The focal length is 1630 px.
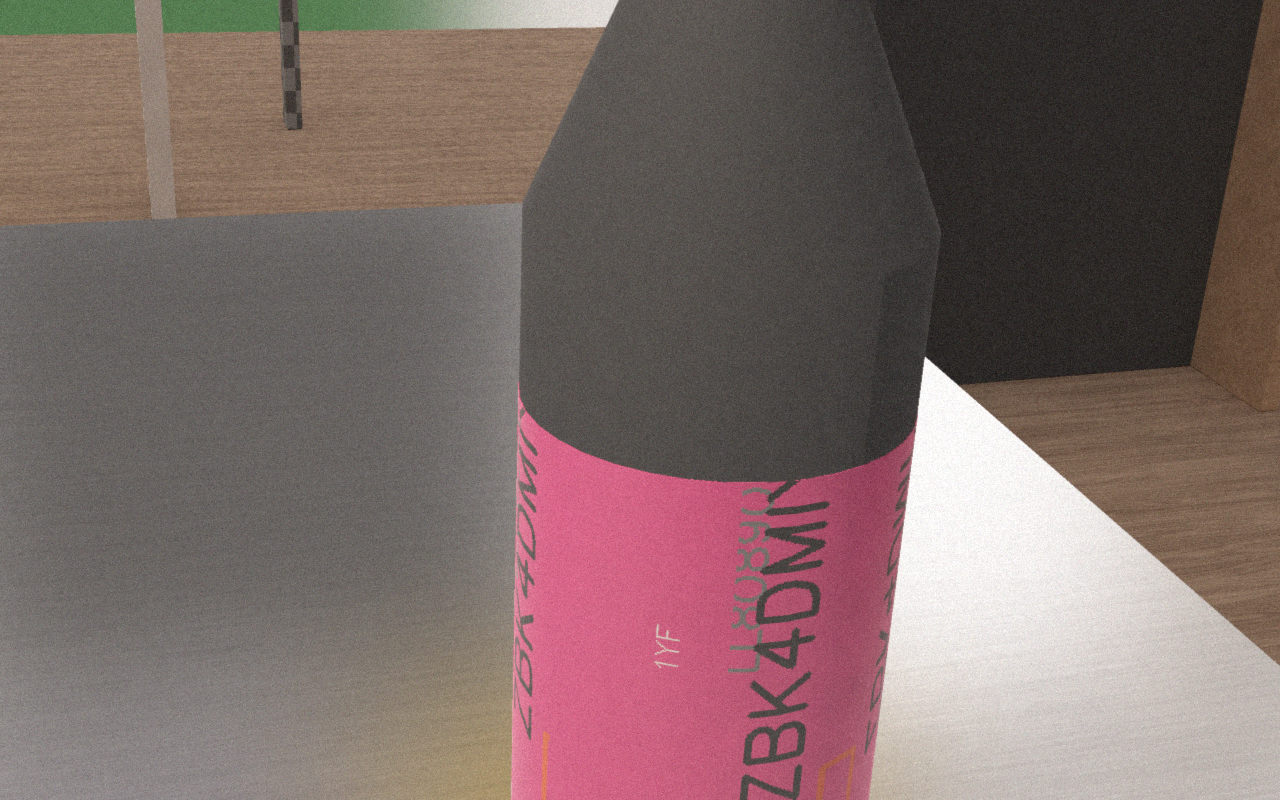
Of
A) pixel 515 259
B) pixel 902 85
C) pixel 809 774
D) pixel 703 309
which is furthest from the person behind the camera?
pixel 902 85

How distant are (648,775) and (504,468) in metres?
0.314

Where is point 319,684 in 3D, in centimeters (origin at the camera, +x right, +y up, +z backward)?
(-9.4, -8.3, -47.8)

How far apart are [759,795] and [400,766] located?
0.542 ft

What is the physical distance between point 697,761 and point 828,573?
44mm

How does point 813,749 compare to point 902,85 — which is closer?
point 813,749

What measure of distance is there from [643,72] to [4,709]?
297 mm

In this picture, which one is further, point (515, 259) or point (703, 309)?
point (515, 259)

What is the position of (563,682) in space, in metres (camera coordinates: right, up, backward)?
(-0.014, -0.053, -0.308)

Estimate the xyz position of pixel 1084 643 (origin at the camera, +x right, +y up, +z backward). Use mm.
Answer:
(141, -77, -518)

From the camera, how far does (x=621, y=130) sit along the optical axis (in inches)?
10.64

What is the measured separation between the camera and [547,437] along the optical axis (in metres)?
0.293

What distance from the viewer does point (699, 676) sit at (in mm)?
294

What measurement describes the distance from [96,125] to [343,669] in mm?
3461

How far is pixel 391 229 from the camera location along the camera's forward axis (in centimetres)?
85.8

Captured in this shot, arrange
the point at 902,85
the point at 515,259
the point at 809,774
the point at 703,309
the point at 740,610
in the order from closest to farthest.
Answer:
the point at 703,309 < the point at 740,610 < the point at 809,774 < the point at 515,259 < the point at 902,85

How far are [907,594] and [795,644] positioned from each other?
25.4cm

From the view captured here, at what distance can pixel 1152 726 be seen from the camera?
478 mm

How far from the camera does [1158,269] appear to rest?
2570mm

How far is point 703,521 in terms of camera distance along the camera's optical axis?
28.1 cm

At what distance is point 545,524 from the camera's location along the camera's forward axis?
11.82 inches

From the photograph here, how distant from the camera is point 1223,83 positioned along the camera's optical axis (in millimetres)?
2465
